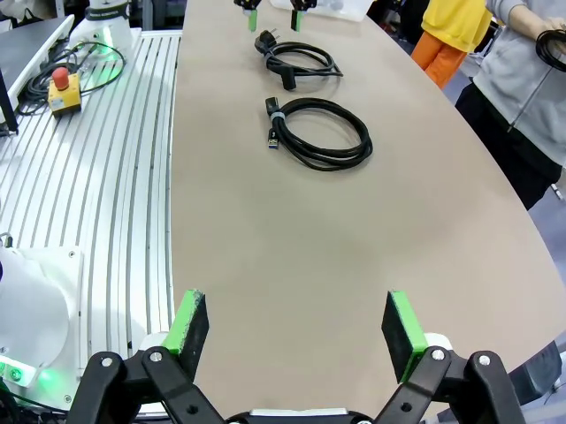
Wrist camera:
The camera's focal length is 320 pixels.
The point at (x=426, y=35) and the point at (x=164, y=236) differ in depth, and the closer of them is the point at (x=164, y=236).
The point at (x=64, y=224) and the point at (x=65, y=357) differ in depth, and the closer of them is the point at (x=65, y=357).
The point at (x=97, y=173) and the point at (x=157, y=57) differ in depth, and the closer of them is the point at (x=97, y=173).
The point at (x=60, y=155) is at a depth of 52 cm.
